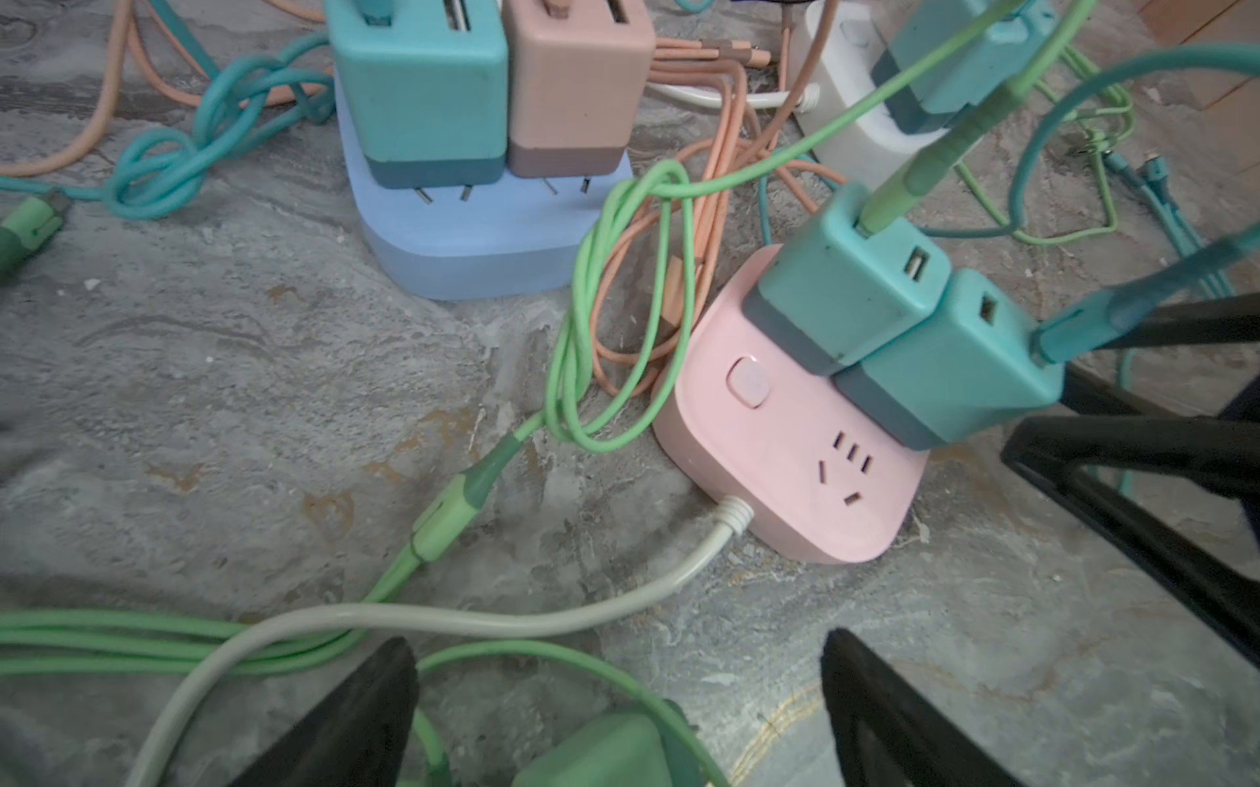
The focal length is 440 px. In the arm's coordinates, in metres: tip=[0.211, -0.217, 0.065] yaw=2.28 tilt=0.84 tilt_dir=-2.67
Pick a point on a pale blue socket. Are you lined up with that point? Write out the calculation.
Pale blue socket: at (478, 231)
Going straight down, the gripper lands at: (580, 634)
Error right in the image ≈ -0.040 m
Error up in the image ≈ 0.116 m
Image right, in the arm's axes = (cos(yaw), sin(yaw)) = (cos(2.28), sin(2.28)) = (-0.651, 0.759)
Image up, in the arm's axes = (-sin(yaw), cos(yaw)) = (-0.759, -0.651)
Move = error right × image right + error up × image up = -0.040 × (-0.651, 0.759) + 0.116 × (-0.759, -0.651) = (-0.062, -0.106) m
Target = tip + move = (0.211, -0.217) + (-0.062, -0.106) = (0.149, -0.323) m
Length of the move = √((-0.062)² + (-0.106)²) = 0.123 m
Lined up (within 0.02 m)? 0.123 ≥ 0.02, so no
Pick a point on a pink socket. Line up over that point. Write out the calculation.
Pink socket: at (785, 443)
Going straight down, the gripper lands at: (580, 634)
Error right in the image ≈ 0.067 m
Error up in the image ≈ 0.055 m
Image right, in the arm's axes = (cos(yaw), sin(yaw)) = (cos(2.28), sin(2.28)) = (-0.651, 0.759)
Image up, in the arm's axes = (-sin(yaw), cos(yaw)) = (-0.759, -0.651)
Move = error right × image right + error up × image up = 0.067 × (-0.651, 0.759) + 0.055 × (-0.759, -0.651) = (-0.085, 0.015) m
Target = tip + move = (0.211, -0.217) + (-0.085, 0.015) = (0.126, -0.202) m
Length of the move = √((-0.085)² + 0.015²) = 0.086 m
Lined up to begin with (within 0.02 m)? 0.086 ≥ 0.02, so no
